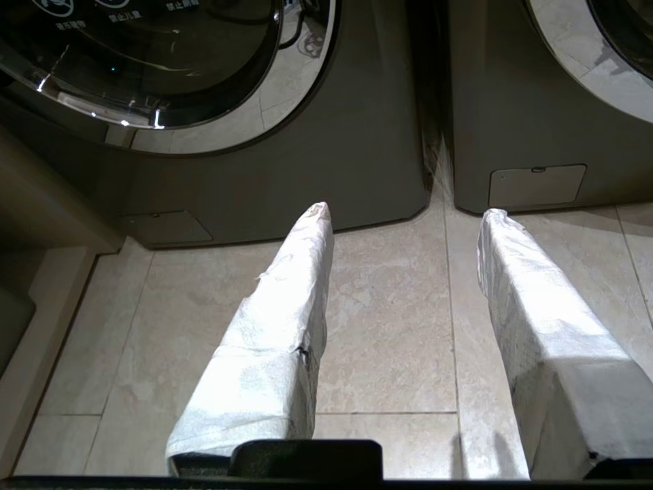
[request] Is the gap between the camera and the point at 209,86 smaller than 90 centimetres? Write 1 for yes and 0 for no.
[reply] 1
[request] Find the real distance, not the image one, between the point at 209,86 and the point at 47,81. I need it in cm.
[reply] 22.0 centimetres
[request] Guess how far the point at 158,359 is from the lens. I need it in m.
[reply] 0.953 metres
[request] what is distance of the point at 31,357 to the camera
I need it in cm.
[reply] 99.1 centimetres
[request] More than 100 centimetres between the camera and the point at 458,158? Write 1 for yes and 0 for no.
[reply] 0
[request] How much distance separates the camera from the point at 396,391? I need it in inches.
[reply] 30.3 inches
